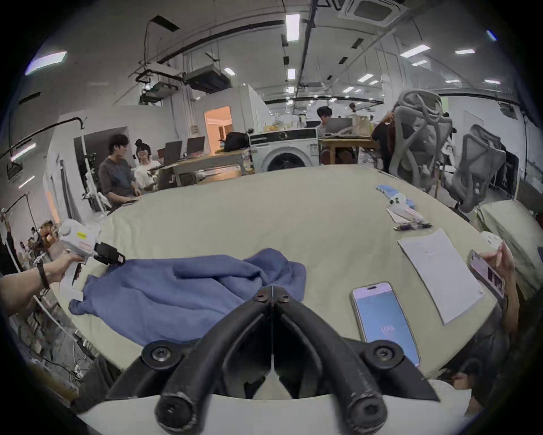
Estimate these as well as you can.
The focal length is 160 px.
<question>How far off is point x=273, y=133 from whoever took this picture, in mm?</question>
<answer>About 1210 mm from the camera.</answer>
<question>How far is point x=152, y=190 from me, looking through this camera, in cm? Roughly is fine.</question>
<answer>It's 158 cm away.</answer>
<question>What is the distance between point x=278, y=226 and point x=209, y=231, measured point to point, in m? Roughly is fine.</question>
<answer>0.19 m</answer>
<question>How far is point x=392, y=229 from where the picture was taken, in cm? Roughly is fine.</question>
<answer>Depth: 32 cm.</answer>
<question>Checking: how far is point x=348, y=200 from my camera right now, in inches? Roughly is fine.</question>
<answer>19 in from the camera.</answer>
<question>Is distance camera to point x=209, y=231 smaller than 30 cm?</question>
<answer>no</answer>
